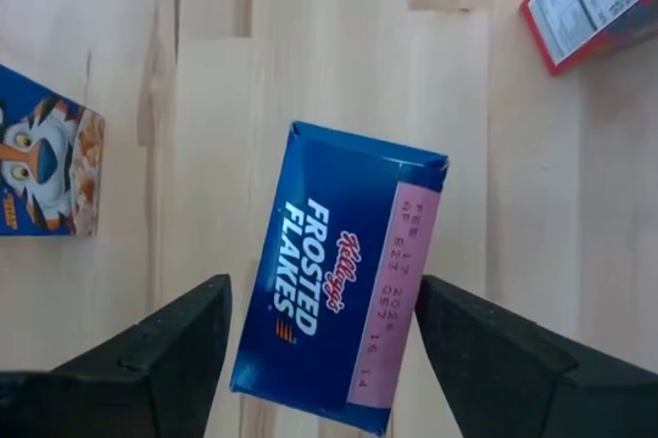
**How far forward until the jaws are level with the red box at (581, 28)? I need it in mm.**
Around 98mm forward.

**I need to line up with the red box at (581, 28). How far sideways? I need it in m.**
0.121m to the right, more or less.

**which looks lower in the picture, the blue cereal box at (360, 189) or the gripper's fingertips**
In the picture, the gripper's fingertips appear lower than the blue cereal box at (360, 189).

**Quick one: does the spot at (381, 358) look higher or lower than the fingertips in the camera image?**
In the camera image, the spot at (381, 358) appears lower than the fingertips.

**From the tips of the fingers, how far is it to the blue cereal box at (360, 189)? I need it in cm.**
Around 3.2cm, I'd say.

